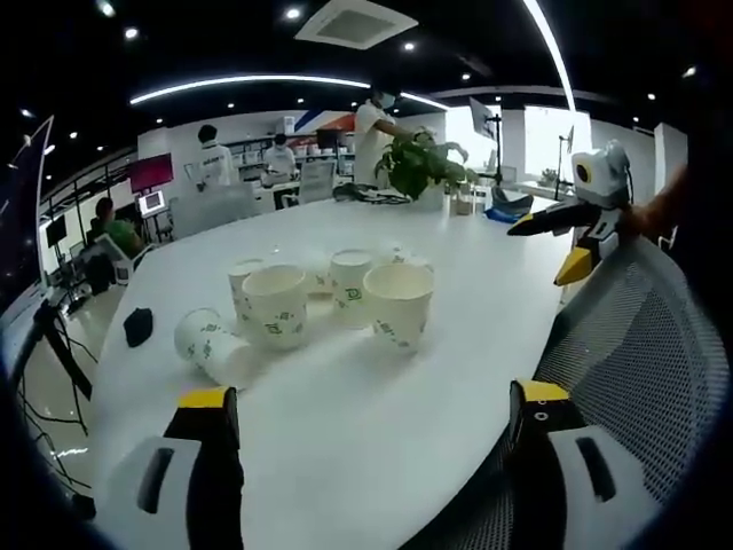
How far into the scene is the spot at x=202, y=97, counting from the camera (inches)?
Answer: 108.3
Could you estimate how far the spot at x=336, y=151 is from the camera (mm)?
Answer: 3992
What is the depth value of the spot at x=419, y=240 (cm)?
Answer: 59.9
